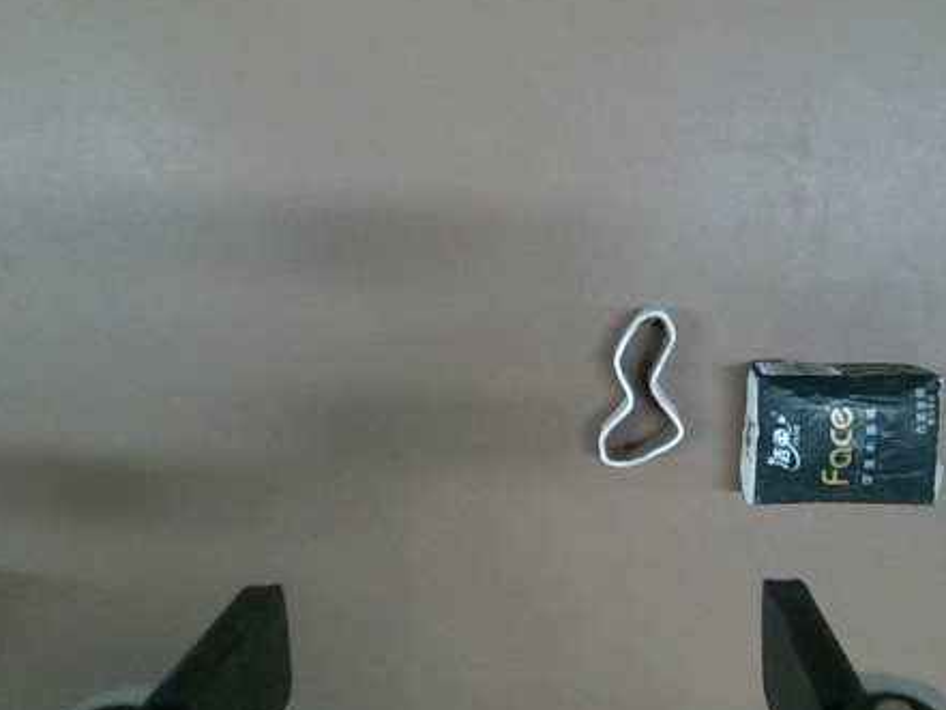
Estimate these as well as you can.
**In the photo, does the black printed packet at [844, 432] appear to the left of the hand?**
No

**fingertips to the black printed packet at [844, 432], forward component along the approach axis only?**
Around 0.150 meters forward.

